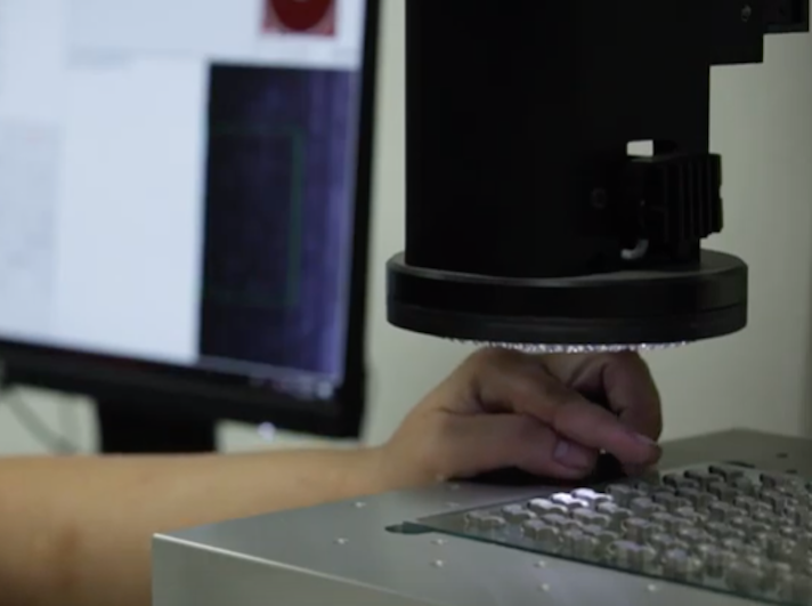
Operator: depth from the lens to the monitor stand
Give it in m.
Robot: 1.65 metres
